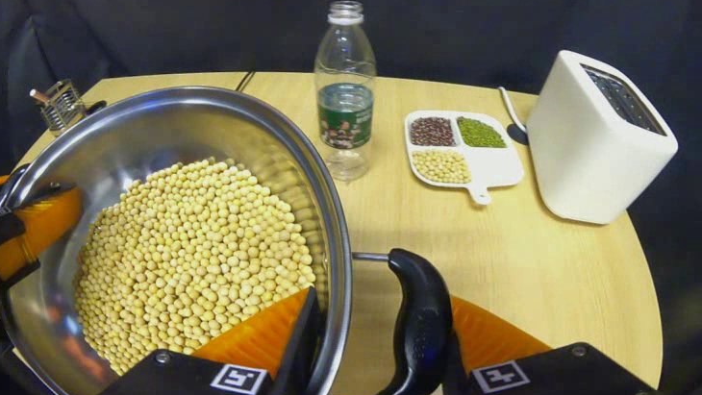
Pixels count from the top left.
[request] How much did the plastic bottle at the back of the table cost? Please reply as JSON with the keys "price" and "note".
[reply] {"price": null, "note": "The photo doesn't show what the bottle cost."}
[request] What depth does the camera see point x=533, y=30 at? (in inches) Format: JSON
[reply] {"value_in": 18.0}
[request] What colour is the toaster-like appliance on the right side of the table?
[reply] White
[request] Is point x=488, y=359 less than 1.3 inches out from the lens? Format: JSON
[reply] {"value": false}
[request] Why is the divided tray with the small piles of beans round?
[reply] It isn't round; it's roughly square.
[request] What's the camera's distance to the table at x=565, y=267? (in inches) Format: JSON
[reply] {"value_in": 9.9}
